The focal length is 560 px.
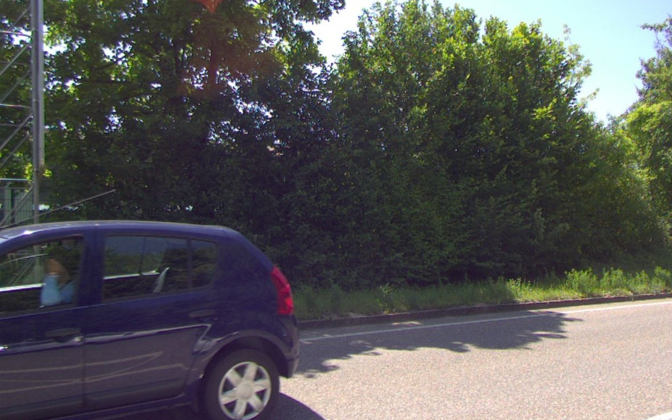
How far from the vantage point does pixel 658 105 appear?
21609mm

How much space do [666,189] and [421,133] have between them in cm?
1409

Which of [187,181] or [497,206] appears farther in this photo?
[497,206]

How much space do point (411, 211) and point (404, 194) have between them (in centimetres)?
69

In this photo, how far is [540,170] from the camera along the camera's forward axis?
1534 centimetres

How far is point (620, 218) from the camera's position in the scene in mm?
18375

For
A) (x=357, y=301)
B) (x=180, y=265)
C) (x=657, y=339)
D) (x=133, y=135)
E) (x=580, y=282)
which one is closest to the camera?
(x=180, y=265)

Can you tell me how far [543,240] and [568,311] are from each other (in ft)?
23.6

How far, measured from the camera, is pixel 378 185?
13.3m

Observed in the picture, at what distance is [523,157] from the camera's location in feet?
51.0

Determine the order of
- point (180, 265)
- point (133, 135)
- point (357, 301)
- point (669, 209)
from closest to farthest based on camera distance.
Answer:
point (180, 265) < point (357, 301) < point (133, 135) < point (669, 209)

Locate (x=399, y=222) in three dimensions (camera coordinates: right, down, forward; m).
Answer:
(1.48, 0.28, 13.40)

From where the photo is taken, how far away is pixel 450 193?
46.6 ft

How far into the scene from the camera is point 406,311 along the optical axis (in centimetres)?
910

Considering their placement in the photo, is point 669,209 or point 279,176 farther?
point 669,209

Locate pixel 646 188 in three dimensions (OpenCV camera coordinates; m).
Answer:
(10.48, -0.70, 19.77)

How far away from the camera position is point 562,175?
16.2m

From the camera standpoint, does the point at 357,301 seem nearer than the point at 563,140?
Yes

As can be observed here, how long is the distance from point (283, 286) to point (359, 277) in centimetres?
74

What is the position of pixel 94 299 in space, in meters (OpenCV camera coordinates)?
(-1.56, 0.55, 3.47)

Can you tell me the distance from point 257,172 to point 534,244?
8511mm

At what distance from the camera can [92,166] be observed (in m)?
10.1

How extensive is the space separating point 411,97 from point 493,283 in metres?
5.71
